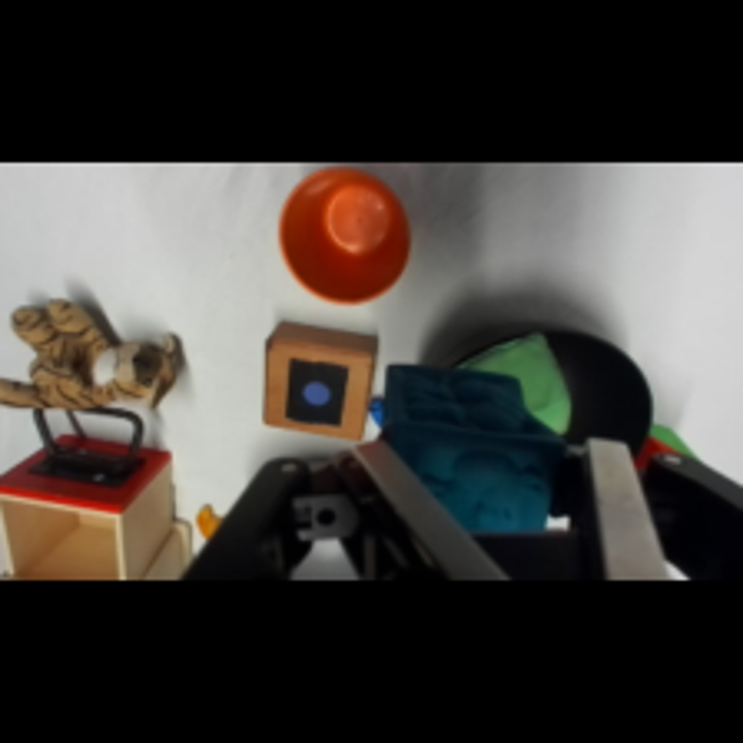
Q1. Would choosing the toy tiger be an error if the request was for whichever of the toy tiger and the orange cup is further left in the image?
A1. no

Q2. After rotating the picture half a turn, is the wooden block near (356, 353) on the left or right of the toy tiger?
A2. left

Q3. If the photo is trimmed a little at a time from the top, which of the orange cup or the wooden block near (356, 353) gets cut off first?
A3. the orange cup

